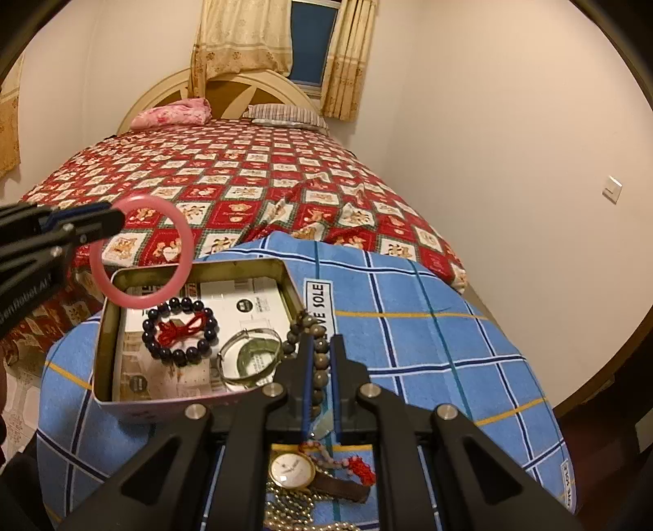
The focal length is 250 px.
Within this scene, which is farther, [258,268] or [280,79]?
[280,79]

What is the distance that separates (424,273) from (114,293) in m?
0.385

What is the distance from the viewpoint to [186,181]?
521 millimetres

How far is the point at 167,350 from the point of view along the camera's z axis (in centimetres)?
19.6

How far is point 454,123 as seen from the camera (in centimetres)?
124.6

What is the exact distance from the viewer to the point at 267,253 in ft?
1.076

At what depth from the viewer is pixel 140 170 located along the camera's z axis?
1.978ft

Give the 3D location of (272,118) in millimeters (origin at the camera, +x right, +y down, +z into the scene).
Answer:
(-334, -1150, 1514)

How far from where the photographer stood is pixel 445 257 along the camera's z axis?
0.527 m

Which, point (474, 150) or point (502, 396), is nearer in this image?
point (502, 396)

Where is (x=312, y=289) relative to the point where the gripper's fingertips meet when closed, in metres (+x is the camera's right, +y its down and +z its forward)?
(-0.008, -0.023, 0.183)

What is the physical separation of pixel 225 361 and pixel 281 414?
16.9cm

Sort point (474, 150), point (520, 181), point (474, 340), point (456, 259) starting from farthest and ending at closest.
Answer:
point (474, 150) → point (520, 181) → point (456, 259) → point (474, 340)

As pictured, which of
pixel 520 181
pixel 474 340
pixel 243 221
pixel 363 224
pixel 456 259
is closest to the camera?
pixel 474 340

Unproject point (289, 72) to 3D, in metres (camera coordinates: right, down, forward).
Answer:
(-0.247, -1.739, 1.570)

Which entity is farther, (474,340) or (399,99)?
(399,99)

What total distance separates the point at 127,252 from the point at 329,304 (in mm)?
333

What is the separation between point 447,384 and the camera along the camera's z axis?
9.16 inches

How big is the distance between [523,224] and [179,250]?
4.429ft

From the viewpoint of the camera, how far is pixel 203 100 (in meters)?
1.415

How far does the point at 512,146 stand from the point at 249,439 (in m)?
1.501

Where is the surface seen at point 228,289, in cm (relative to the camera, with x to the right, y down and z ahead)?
(-10.4, 1.3, 27.6)

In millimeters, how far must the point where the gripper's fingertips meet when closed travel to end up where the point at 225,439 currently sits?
75

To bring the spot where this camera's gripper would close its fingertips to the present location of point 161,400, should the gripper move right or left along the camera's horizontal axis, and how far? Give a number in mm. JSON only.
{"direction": "left", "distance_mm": 109}

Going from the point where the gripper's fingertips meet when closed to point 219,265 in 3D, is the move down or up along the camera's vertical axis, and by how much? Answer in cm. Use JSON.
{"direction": "up", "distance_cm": 5.1}

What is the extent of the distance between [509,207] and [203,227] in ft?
4.373

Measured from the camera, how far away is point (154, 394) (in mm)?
169
